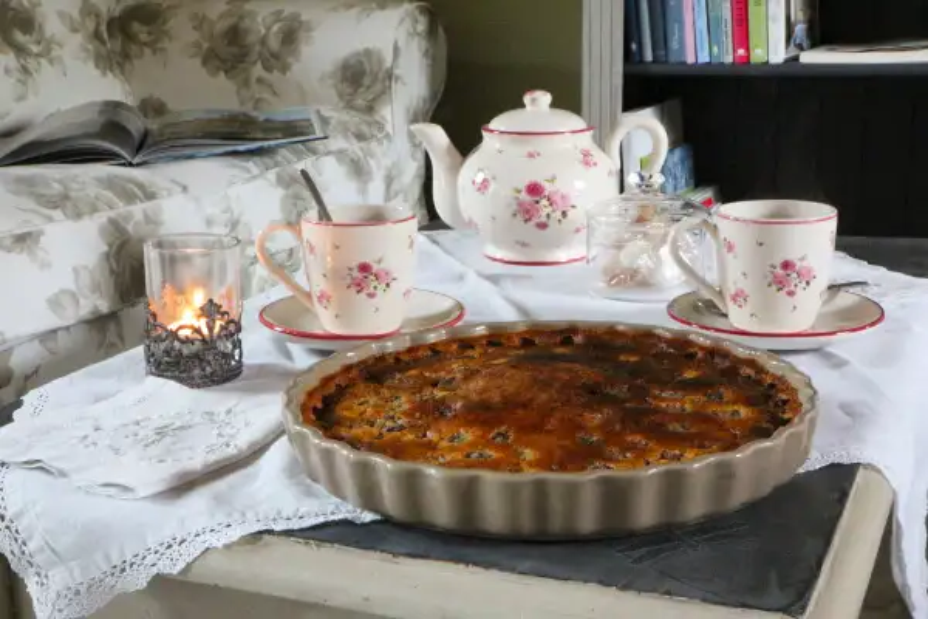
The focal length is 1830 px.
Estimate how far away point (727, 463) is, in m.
1.006
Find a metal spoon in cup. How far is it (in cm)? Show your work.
Location: (825, 294)
Opposite edges: (696, 304), (868, 283)
Size in the image = sqrt((868 - 696)^2 + (304 - 283)^2) = 173 px
Actual size: about 12.9 cm
Distance = focal length * actual size / size in the image = 1830 * 12.9 / 173 = 136.5 cm
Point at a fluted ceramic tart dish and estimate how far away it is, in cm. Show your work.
Location: (549, 429)
Opposite edges: (285, 424), (814, 424)
Size in the image = 814 - 285 = 529 px
Actual size: about 30.9 cm
Distance = focal length * actual size / size in the image = 1830 * 30.9 / 529 = 106.9 cm
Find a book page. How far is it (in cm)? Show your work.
Location: (229, 127)
Opposite edges: (149, 132), (317, 123)
Size in the image = sqrt((317 - 149)^2 + (132 - 123)^2) = 168 px
Actual size: about 19.8 cm
Distance = focal length * actual size / size in the image = 1830 * 19.8 / 168 = 215.7 cm
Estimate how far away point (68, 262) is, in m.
1.740
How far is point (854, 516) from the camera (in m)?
1.061
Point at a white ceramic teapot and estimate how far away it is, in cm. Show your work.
Location: (532, 180)
Opposite edges: (436, 198), (665, 152)
Size in the image = sqrt((665 - 436)^2 + (198 - 152)^2) = 234 px
Actual size: about 20.0 cm
Distance = focal length * actual size / size in the image = 1830 * 20.0 / 234 = 156.4 cm
